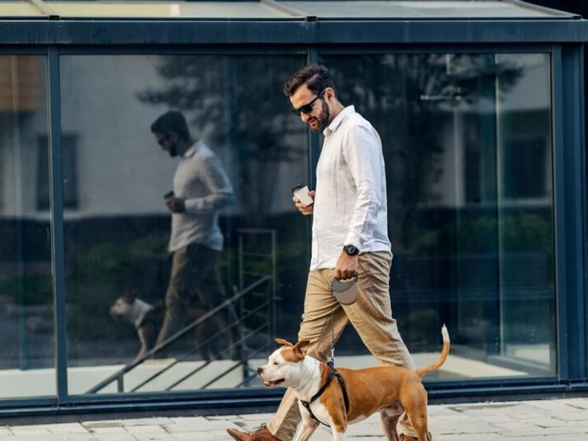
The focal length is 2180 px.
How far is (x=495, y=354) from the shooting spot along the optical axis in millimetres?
14869

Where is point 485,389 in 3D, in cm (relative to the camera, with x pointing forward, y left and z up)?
(1410, -124, -109)

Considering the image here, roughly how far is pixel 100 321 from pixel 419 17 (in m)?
2.88

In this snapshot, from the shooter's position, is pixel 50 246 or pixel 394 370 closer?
pixel 394 370

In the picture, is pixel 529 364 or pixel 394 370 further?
pixel 529 364

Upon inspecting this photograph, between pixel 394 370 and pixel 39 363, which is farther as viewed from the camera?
pixel 39 363

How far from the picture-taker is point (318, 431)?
12.5m

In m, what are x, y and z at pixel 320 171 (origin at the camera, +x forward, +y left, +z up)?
(10.82, -0.13, 0.24)

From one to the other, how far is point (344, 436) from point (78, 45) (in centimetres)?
413

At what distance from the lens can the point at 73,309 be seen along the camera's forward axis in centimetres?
1414

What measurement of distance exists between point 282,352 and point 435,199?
19.0 feet

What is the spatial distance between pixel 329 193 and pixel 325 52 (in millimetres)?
3173

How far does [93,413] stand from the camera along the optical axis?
13.2m

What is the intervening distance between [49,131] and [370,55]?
221 cm

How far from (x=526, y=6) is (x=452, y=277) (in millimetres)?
1955

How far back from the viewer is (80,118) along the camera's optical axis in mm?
14110

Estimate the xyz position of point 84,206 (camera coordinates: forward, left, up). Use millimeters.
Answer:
(14172, 1359, 93)

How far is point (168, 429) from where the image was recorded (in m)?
12.7

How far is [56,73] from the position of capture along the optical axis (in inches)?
521

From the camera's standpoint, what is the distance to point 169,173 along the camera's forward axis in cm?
1465

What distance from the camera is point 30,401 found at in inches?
521
